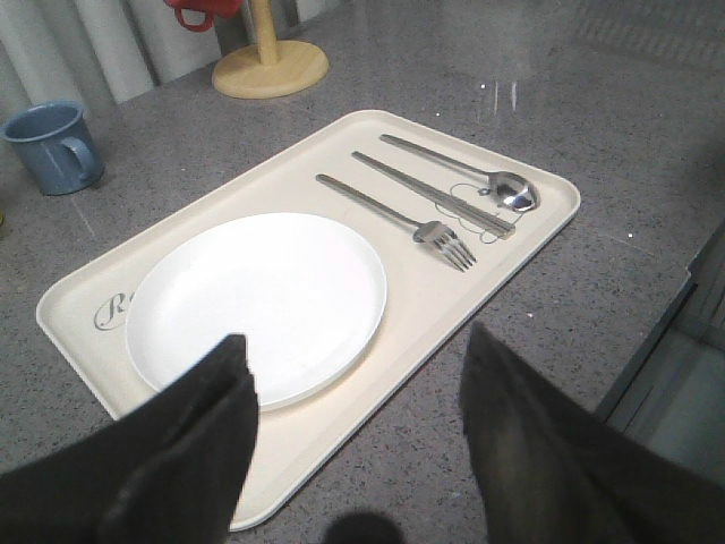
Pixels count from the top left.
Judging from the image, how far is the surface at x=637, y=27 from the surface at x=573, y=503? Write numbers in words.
Thirty inches
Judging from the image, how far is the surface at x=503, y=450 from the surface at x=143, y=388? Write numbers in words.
Thirteen inches
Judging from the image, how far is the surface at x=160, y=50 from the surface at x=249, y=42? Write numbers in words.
Six inches
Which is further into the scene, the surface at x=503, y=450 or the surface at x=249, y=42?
The surface at x=249, y=42
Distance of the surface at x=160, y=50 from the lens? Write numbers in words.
Twenty-nine inches
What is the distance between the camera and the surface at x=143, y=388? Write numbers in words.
Fifteen inches
